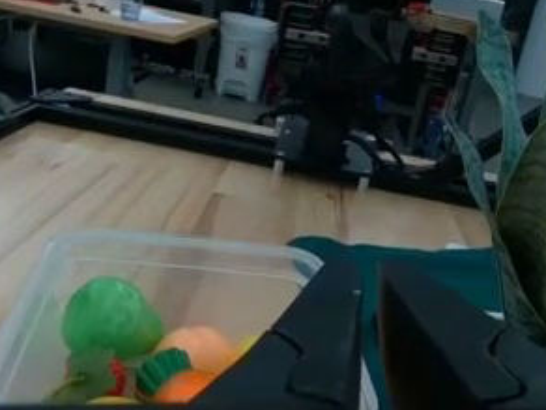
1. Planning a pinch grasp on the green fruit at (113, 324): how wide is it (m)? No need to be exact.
0.05 m
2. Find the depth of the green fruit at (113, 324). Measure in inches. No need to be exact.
13 in
